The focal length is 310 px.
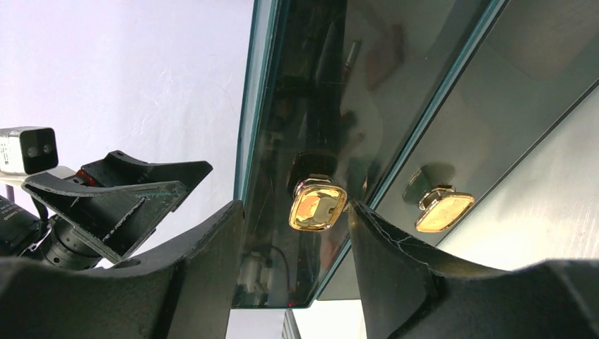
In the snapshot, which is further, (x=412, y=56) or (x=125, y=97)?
(x=125, y=97)

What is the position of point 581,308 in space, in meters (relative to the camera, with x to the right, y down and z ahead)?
(0.029, 0.014, 0.031)

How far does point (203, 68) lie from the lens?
2.009 ft

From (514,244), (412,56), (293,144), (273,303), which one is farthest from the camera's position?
(273,303)

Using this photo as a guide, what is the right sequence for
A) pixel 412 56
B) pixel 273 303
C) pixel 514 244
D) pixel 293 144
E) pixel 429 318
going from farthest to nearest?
pixel 273 303 > pixel 514 244 > pixel 293 144 > pixel 412 56 > pixel 429 318

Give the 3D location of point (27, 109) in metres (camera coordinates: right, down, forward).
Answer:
(-0.499, -0.112, 0.559)

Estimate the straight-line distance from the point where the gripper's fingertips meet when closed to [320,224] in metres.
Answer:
0.03

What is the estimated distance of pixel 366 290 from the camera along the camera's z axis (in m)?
0.11

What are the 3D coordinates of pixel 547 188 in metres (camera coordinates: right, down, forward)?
(0.141, 0.010, 0.172)

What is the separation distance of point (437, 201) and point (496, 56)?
0.282 ft

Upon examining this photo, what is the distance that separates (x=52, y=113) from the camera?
570mm

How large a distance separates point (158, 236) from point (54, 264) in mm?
373

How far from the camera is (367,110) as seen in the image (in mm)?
138

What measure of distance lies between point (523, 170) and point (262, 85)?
0.17 metres

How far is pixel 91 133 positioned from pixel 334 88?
0.63 metres

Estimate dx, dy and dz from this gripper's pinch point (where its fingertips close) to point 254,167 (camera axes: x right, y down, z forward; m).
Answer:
(-0.020, -0.019, 0.005)

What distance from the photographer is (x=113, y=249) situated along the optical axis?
259 millimetres

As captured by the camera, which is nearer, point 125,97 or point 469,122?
point 469,122

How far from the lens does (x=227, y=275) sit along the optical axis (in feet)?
0.37

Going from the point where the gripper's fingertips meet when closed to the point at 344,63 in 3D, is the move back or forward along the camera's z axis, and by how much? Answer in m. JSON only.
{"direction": "back", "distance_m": 0.028}

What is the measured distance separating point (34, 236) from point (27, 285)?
0.36 m

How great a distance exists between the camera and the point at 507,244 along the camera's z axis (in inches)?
7.57

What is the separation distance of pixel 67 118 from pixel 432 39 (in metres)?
0.67

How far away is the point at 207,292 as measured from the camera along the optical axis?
0.09 m

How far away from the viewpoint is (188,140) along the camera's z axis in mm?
637

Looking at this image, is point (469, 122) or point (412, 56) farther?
point (469, 122)

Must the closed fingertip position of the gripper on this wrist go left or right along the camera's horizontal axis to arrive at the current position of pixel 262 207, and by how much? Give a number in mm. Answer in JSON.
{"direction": "left", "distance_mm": 19}
